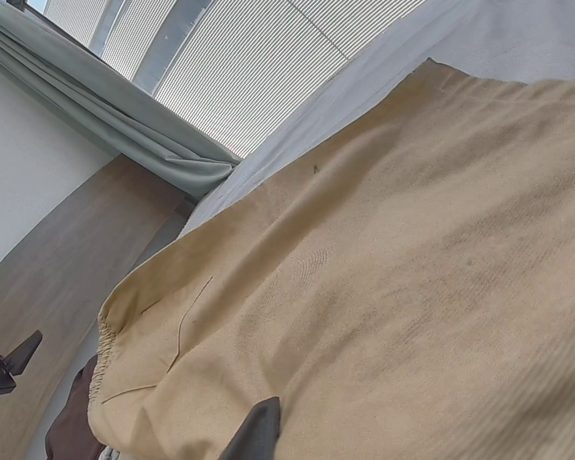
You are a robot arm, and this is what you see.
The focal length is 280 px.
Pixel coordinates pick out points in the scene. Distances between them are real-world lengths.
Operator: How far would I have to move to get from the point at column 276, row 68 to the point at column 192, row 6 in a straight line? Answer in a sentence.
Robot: Measured in 3D, the distance from the point at column 276, row 68 to the point at column 192, row 6 is 16.8 inches.
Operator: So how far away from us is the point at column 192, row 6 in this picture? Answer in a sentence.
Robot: The camera's distance to the point at column 192, row 6 comes out to 35.9 inches.
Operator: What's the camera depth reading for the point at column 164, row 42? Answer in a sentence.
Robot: The z-distance from the camera to the point at column 164, row 42 is 39.6 inches.
